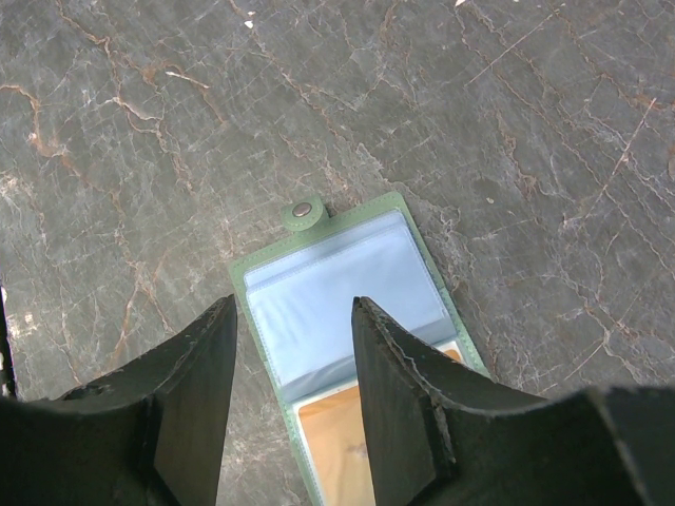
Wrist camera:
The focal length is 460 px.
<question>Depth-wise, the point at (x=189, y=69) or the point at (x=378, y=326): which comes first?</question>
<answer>The point at (x=378, y=326).</answer>
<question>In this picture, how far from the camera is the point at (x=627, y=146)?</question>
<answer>24.5 centimetres.</answer>
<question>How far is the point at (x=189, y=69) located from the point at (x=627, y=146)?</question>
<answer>25.5 centimetres.</answer>
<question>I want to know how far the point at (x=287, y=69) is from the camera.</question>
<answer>27.8 centimetres.</answer>
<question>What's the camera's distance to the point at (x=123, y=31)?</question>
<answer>30.0 centimetres.</answer>
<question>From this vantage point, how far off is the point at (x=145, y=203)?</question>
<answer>27.4 centimetres.</answer>
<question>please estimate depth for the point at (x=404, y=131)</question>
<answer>26.2 centimetres.</answer>
